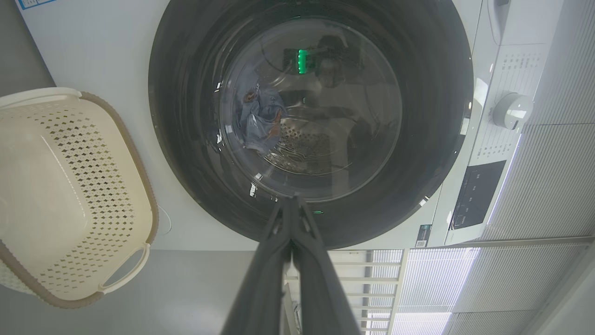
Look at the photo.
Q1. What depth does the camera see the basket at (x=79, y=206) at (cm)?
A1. Close to 44.4 centimetres.

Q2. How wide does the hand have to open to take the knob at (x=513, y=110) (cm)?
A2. About 5.0 centimetres, judging by the image.

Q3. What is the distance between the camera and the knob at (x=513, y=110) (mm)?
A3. Depth: 345 millimetres.

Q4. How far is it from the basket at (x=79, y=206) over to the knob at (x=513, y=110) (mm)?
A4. It comes to 815 millimetres.

